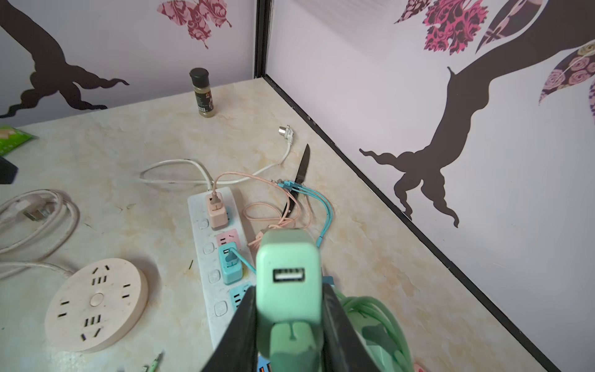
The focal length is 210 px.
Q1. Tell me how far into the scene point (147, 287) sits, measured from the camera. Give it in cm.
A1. about 30.9 cm

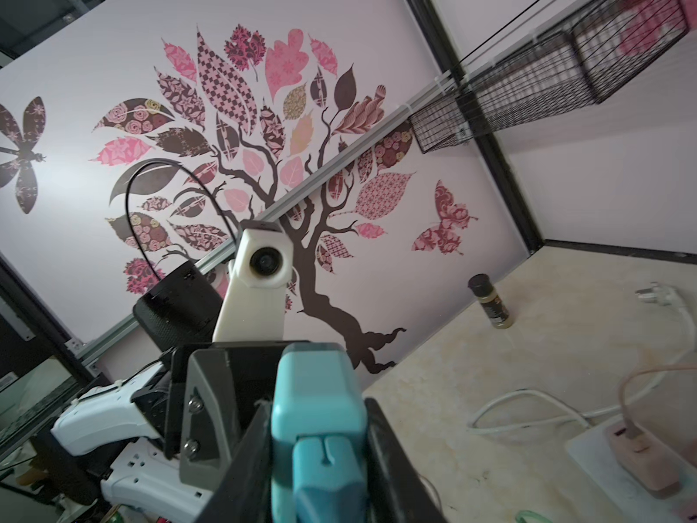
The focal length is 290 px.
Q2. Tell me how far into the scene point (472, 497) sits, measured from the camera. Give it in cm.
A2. about 42.0 cm

